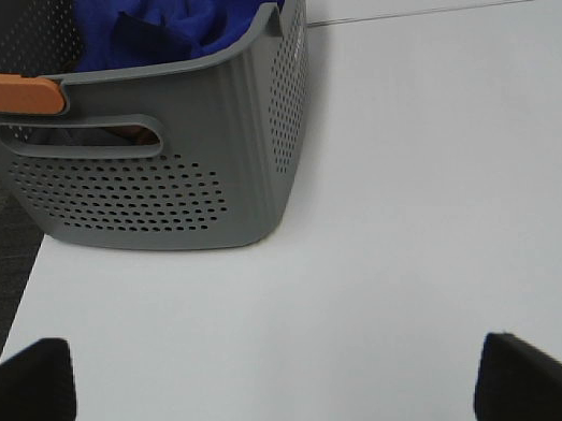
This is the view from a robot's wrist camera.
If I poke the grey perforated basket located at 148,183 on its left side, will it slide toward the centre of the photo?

Yes.

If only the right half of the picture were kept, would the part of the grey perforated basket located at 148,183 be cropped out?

Yes.

